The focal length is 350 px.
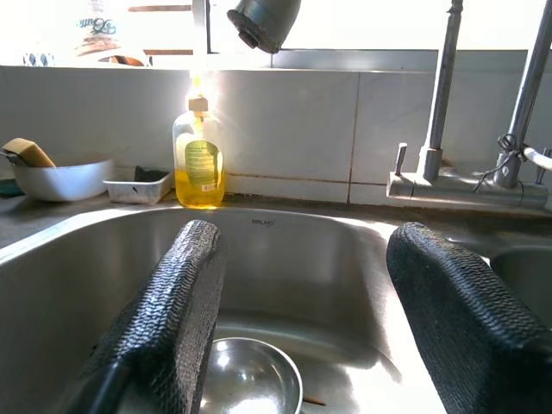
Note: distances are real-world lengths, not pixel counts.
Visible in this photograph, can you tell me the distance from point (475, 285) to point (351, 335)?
17.75 inches

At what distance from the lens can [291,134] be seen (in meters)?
0.510

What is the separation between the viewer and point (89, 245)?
41.9 centimetres

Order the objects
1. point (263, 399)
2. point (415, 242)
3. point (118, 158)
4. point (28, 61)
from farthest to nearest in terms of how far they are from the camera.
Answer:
point (28, 61), point (118, 158), point (263, 399), point (415, 242)

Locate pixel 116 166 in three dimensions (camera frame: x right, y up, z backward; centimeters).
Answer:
(-26.3, 6.0, -57.1)

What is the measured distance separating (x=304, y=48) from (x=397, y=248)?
50.7 cm

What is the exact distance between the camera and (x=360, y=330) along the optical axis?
47.1 cm

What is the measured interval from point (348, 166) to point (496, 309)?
0.458 meters

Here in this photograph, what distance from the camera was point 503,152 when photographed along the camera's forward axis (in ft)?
1.232

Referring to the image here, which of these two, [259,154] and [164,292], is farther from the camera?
[259,154]

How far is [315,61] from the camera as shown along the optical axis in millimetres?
534

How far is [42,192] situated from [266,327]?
36.7cm

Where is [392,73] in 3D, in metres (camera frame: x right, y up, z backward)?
(0.156, 0.173, -0.465)

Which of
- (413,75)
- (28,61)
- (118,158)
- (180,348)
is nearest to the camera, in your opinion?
(180,348)

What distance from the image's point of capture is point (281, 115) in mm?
505

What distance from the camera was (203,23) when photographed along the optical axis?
1.868 feet

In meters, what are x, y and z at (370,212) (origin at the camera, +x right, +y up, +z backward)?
(0.133, -0.014, -0.494)

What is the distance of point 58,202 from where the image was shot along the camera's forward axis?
1.613ft

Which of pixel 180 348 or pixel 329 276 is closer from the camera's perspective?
pixel 180 348

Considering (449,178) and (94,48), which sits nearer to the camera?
(449,178)

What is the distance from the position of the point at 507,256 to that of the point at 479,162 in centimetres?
14.3

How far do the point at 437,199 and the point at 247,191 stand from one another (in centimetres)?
27.5

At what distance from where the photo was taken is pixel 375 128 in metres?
0.487
